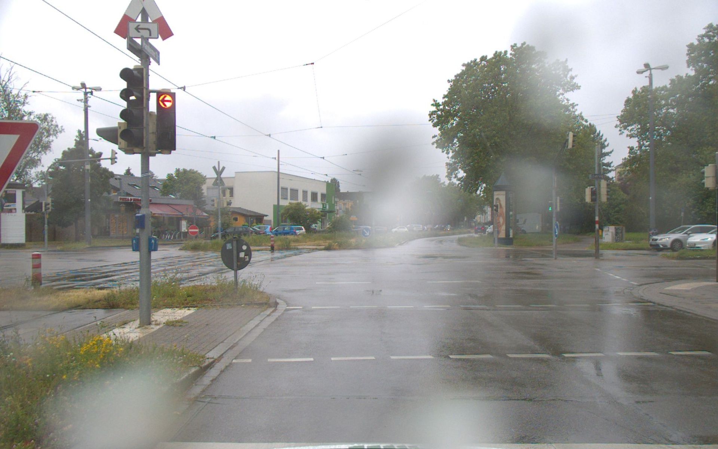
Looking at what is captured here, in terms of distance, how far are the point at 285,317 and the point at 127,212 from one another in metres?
55.3

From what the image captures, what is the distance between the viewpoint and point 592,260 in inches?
890

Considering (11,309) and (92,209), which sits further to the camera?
(92,209)

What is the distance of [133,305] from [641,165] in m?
41.8

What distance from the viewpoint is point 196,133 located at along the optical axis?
906 centimetres

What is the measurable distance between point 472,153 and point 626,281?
34334 millimetres

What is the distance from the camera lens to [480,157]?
4929 centimetres

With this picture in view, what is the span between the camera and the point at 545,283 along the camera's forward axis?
15287 mm

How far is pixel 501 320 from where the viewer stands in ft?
31.8

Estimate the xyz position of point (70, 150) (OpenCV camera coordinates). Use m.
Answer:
(-24.97, -5.68, 51.22)

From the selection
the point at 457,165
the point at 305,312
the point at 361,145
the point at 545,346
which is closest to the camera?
the point at 545,346

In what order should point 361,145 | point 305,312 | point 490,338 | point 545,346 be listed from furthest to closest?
1. point 361,145
2. point 305,312
3. point 490,338
4. point 545,346

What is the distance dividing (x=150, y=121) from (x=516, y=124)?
157 ft

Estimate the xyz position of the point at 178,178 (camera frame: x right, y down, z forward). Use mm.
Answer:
(-20902, -4547, 67803)

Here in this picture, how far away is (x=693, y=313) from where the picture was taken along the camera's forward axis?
34.2 ft

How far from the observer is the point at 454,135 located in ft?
165

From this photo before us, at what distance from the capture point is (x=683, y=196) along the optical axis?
192 ft

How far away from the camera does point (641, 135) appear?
41708 mm

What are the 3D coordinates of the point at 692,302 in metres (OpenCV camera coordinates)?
(6.34, 1.52, 11.69)

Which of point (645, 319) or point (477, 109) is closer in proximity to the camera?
point (645, 319)

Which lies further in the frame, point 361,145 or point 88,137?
point 88,137

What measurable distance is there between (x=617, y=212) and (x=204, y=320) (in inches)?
2730

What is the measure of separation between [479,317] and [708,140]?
1497 inches
